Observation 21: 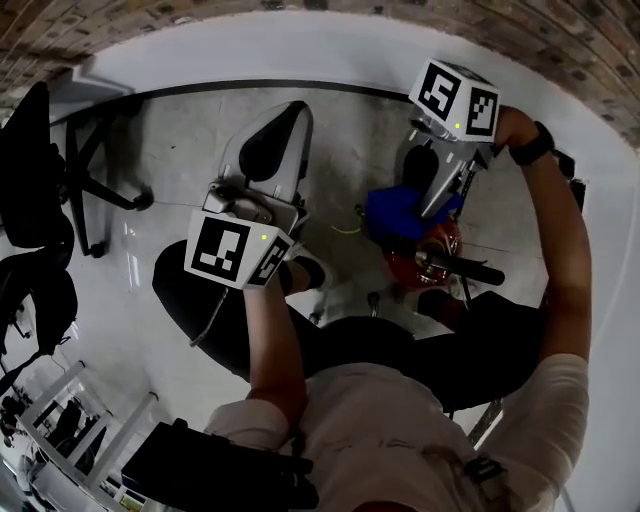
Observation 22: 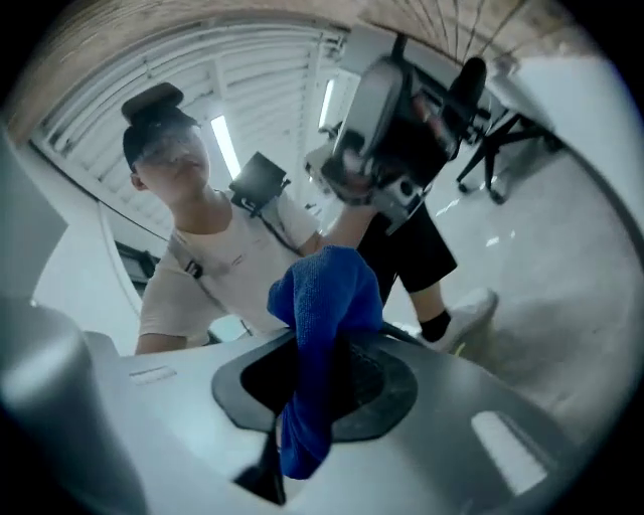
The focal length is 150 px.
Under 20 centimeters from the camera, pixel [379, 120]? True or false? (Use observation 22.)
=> True
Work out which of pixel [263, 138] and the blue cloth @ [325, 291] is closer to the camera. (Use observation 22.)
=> blue cloth @ [325, 291]
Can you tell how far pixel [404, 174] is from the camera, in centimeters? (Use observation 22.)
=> 13.1
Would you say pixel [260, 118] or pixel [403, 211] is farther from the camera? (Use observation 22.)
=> pixel [260, 118]
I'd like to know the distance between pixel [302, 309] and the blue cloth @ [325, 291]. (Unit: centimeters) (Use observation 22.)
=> 1.8
